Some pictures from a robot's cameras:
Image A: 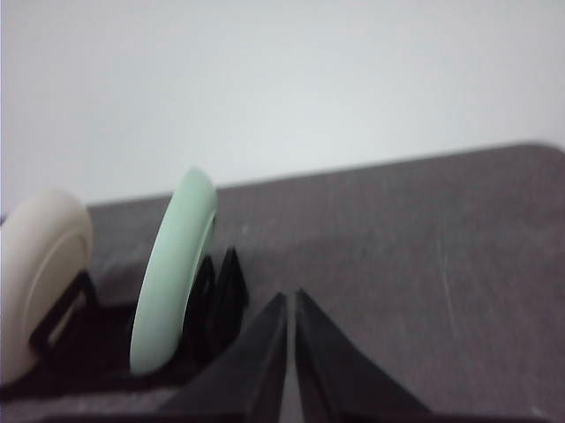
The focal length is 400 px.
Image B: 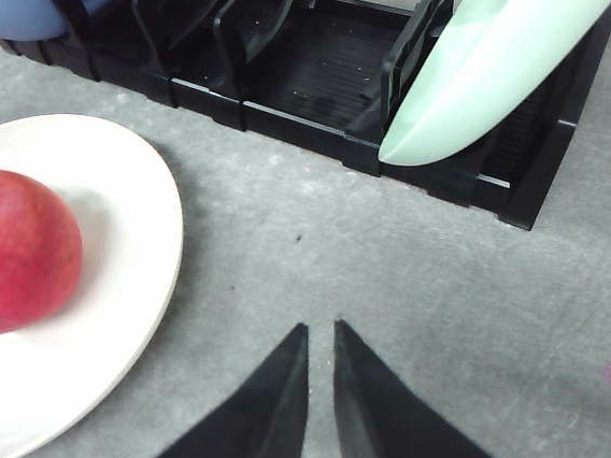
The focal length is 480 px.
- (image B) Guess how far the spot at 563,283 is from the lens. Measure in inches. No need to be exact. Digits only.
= 9
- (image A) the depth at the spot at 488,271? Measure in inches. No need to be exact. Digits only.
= 18
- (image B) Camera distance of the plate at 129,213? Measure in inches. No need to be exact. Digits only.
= 11
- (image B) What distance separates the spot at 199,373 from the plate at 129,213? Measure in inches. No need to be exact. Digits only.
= 4
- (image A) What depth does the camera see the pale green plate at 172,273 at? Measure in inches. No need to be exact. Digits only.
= 12
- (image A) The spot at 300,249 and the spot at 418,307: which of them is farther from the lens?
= spot at 300,249
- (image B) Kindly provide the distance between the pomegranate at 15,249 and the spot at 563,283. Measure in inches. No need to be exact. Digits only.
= 10
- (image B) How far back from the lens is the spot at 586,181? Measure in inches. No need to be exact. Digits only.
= 10
